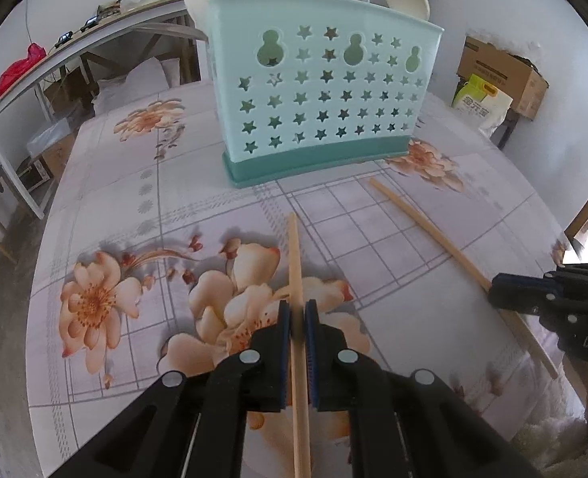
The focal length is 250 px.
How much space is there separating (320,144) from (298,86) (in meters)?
0.054

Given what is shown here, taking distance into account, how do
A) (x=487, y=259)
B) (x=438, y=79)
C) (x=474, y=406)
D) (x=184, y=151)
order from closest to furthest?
(x=474, y=406) < (x=487, y=259) < (x=184, y=151) < (x=438, y=79)

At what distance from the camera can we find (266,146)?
6.67 inches

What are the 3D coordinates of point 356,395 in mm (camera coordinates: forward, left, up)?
(60, -18, -45)

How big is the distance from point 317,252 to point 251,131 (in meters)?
0.092

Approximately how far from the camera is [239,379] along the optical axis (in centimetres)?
6.5

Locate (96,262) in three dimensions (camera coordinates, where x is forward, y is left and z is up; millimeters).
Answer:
(140, 147, -16)

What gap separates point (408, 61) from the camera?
0.142 m

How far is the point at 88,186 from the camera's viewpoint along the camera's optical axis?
19.4 cm

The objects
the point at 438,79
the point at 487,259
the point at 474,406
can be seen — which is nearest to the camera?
the point at 474,406

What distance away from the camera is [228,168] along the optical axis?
191 millimetres

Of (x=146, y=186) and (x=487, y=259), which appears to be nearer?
(x=487, y=259)

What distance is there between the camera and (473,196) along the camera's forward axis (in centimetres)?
19.9

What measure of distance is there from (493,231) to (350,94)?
0.173 meters

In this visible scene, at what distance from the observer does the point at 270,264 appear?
5.74 inches

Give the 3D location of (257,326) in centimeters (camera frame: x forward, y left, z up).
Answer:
(12.2, 1.9, -4.5)

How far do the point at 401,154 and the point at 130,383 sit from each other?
288 millimetres

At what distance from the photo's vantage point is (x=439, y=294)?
0.135 metres

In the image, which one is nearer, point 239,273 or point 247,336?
point 247,336

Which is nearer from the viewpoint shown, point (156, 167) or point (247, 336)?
point (247, 336)

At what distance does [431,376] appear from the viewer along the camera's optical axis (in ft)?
0.200

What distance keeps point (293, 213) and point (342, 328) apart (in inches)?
3.34

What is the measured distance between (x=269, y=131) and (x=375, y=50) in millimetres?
99
